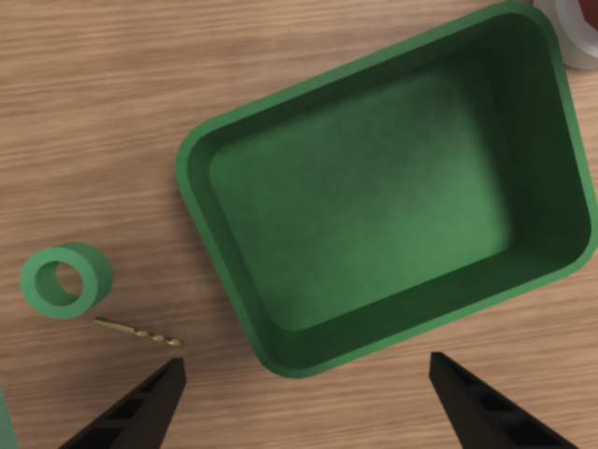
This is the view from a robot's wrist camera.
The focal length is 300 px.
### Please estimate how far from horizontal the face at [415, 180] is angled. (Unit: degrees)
0

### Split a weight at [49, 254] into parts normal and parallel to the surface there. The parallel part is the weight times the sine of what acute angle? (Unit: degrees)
0

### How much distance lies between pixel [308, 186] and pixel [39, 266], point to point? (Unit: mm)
190

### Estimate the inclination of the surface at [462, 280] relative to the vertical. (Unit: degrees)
0

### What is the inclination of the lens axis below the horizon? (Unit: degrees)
82

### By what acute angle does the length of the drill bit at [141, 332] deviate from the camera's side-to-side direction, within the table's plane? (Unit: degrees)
18

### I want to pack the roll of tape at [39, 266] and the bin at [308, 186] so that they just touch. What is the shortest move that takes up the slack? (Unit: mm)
87

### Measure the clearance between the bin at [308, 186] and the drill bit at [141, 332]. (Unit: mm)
63

